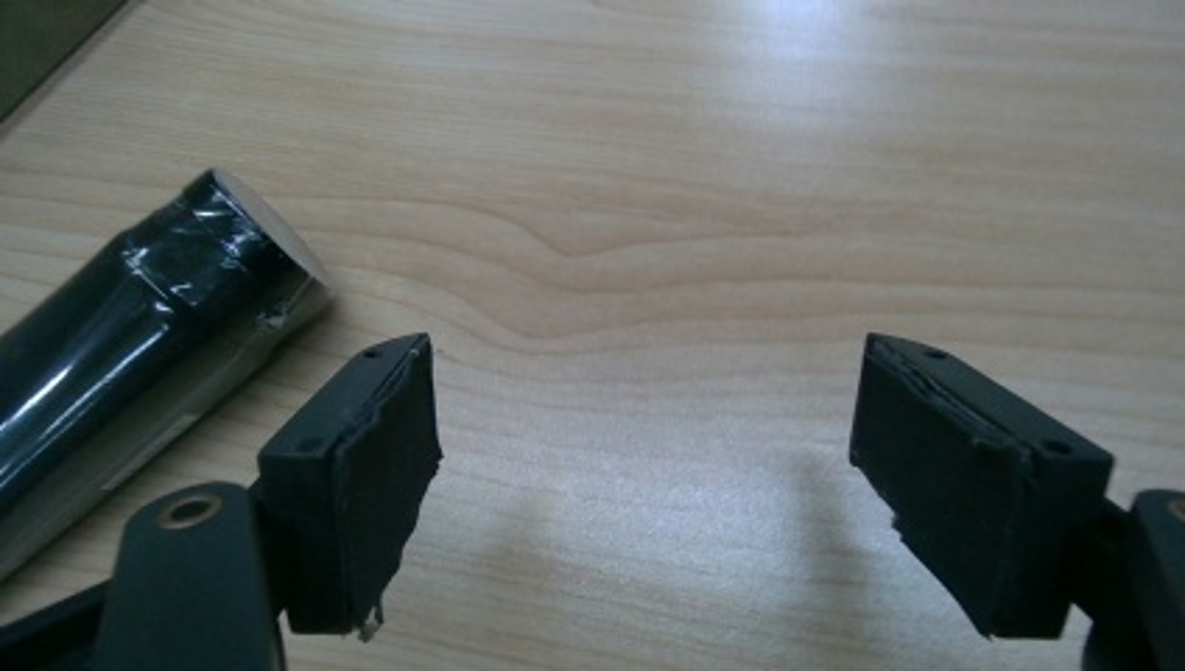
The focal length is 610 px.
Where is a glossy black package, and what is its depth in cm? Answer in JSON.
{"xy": [163, 325], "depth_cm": 12.6}
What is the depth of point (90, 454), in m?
0.124
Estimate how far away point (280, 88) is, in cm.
20.9
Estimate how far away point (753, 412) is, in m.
0.131
